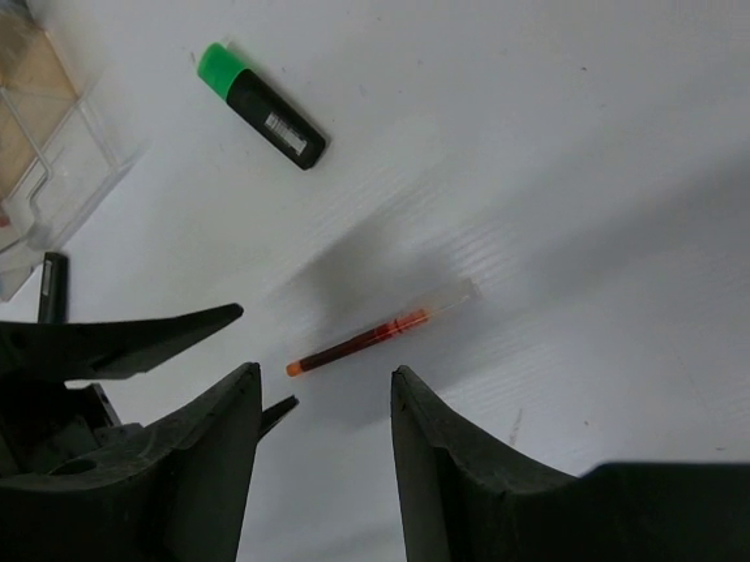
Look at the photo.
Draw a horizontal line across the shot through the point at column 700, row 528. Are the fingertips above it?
yes
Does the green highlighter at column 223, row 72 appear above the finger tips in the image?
yes
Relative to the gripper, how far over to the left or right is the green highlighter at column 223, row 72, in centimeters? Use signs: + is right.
-7.4
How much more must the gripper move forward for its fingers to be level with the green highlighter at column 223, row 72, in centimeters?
24.8
